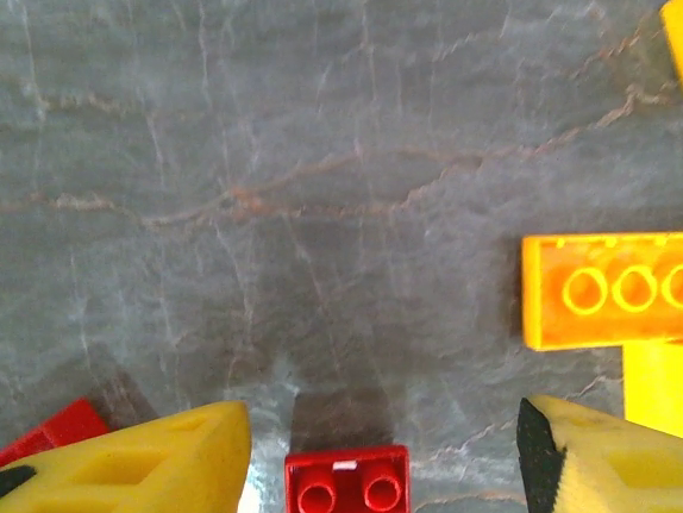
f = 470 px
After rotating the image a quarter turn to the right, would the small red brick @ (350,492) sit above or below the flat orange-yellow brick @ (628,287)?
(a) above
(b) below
a

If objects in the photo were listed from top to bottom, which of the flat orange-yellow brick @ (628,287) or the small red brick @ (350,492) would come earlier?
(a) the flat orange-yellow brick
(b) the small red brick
a

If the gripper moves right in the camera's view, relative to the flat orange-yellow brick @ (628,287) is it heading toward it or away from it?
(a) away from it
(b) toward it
b

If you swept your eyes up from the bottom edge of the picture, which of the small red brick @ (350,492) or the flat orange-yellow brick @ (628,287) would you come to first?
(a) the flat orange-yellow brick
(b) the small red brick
b

